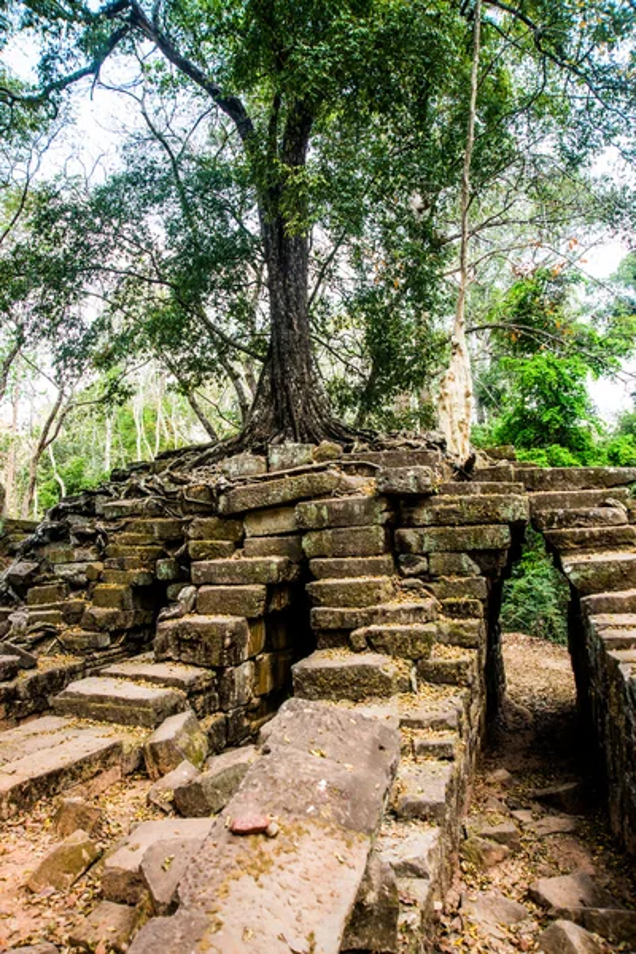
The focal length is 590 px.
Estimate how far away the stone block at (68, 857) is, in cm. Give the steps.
Opposite edges: (31, 892), (89, 835)
Real size ≈ 34.9 cm
Size in the image = √((89 − 31)² + (892 − 835)²) = 81 px
Distance = focal length × real size ÷ size in the image = 590 × 34.9 ÷ 81 = 254.2 cm
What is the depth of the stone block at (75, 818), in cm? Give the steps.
Opposite edges: (54, 818), (103, 818)
Real size ≈ 24.4 cm
Size in the image = 103 − 54 = 49 px
Distance = focal length × real size ÷ size in the image = 590 × 24.4 ÷ 49 = 293.8 cm
